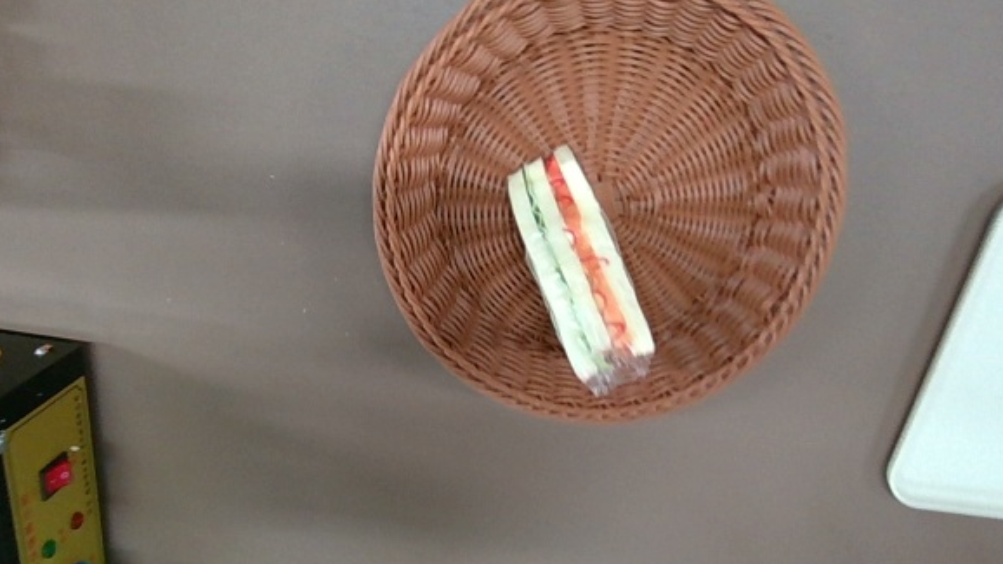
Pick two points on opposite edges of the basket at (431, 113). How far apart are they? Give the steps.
True span ≈ 28.9 cm
Edge pixels: (373, 184), (844, 184)
Apparent span = 844 - 373 = 471 px
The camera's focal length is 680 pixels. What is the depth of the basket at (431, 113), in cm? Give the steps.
Distance from the camera = focal length * true span / apparent span = 680 * 28.9 / 471 = 41.7 cm
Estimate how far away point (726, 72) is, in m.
0.426
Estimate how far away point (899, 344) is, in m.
0.507
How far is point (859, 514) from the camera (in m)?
0.568
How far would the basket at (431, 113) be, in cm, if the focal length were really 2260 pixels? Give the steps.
Distance from the camera = focal length * true span / apparent span = 2260 * 28.9 / 471 = 138.7 cm
